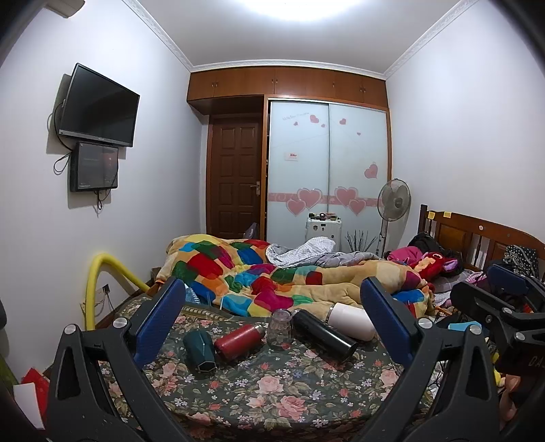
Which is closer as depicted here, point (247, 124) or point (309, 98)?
point (309, 98)

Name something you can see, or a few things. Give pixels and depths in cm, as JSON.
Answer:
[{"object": "floral table", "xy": [272, 390], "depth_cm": 32.9}]

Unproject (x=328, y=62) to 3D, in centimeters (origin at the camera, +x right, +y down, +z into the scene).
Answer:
(68.1, -194.6, 199.4)

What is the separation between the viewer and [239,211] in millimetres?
3069

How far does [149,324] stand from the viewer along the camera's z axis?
0.069 m

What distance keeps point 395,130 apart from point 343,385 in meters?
2.601

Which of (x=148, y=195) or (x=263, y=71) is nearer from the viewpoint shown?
(x=148, y=195)

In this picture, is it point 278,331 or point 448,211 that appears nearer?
point 278,331

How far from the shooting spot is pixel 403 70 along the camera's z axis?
155.3cm

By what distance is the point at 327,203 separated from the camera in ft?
7.804

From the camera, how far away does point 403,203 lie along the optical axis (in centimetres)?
180.2

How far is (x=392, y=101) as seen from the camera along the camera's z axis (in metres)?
1.994

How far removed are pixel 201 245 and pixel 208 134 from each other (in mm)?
2390

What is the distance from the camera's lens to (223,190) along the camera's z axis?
304.2 cm

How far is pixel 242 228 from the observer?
3.105 meters

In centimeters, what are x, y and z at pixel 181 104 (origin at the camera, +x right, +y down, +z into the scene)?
(-112.6, -139.7, 210.3)

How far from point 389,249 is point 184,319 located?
7.754 ft

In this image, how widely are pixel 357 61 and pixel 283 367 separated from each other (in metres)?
2.856
